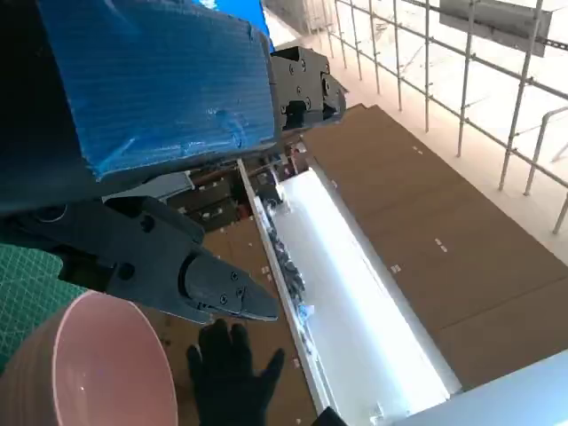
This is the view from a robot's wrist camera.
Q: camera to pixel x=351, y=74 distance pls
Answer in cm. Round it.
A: 446
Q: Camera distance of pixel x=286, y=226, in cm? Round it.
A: 306
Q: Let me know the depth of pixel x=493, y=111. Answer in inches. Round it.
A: 107
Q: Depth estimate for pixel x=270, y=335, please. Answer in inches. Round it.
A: 88
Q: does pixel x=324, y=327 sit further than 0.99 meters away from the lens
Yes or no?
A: yes
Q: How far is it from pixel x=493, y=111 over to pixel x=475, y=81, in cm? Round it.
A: 29
